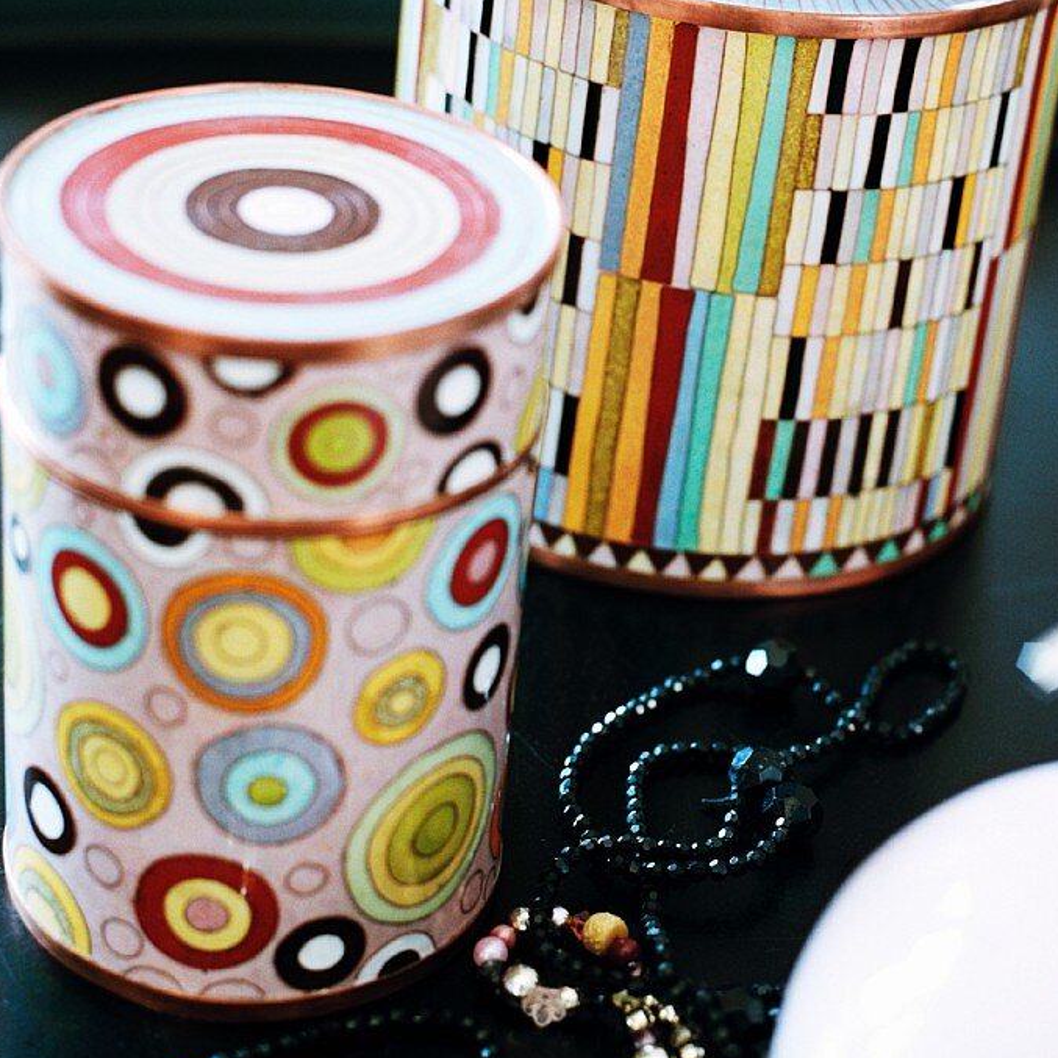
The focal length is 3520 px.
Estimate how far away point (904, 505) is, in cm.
61.7
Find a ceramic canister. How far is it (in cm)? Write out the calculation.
Location: (260, 532)
Endpoints: (238, 1007), (286, 92)
Apparent size = √((286 - 238)² + (1007 - 92)²) = 916 px
Real size ≈ 12.6 cm
Distance = focal length × real size / apparent size = 3520 × 12.6 / 916 = 48.4 cm
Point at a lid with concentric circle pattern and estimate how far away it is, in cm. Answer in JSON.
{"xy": [274, 219], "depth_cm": 49.0}
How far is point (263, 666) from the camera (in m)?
0.481
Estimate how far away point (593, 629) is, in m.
0.599
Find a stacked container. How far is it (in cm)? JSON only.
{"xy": [755, 96], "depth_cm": 56.7}
